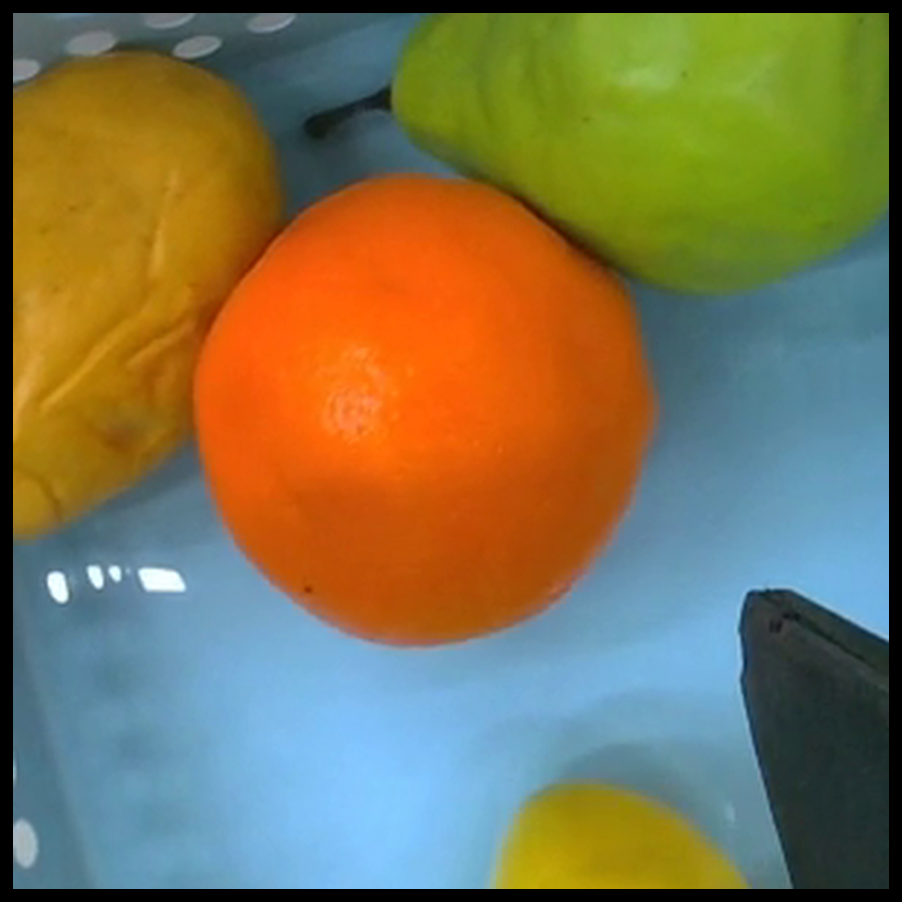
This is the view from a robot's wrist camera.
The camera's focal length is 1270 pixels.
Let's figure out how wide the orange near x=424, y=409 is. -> 6.8 cm.
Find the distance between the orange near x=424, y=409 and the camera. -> 17.9 cm.
